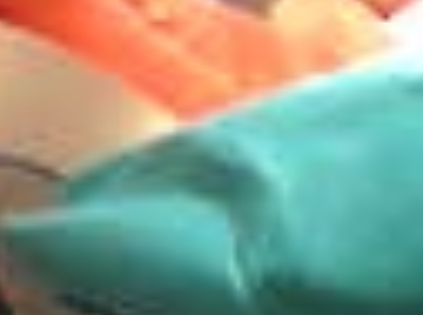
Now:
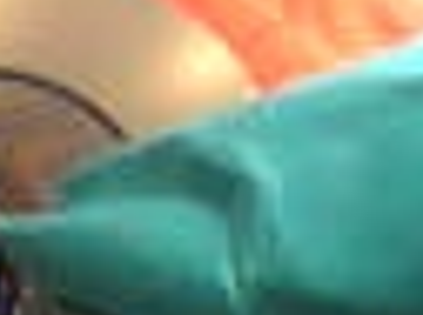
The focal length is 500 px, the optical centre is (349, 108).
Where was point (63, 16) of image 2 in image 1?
[38, 109]
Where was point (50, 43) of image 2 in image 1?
[31, 133]
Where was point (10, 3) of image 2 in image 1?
out of view
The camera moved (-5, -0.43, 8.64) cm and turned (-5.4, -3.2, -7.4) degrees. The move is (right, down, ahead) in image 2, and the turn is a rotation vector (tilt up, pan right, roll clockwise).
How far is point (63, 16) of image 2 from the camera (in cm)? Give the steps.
Same point in image 1: (38, 109)
Lens distortion: too large to triangulate
Estimated depth ≈ 44.3 cm
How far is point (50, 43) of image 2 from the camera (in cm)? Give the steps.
Same point in image 1: (31, 133)
Lens distortion: too large to triangulate
Estimated depth ≈ 42.1 cm
